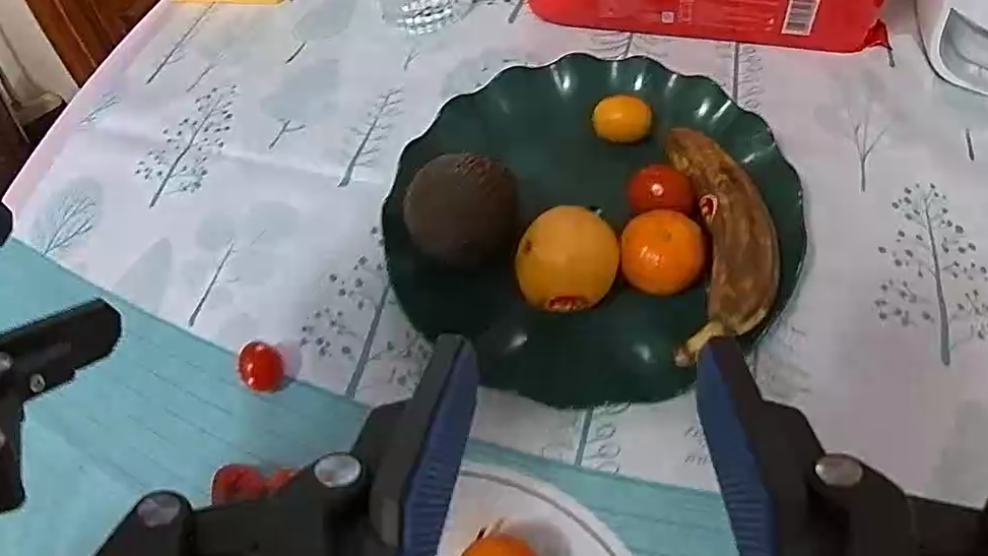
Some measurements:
The yellow fruit located at (569,249) measures 5.0cm across.
The photo places the dark green scalloped plate at a depth of 41.1cm.
Comparing the browned banana and the small red tomato located at (659,184), the smaller distance from the camera belongs to the browned banana.
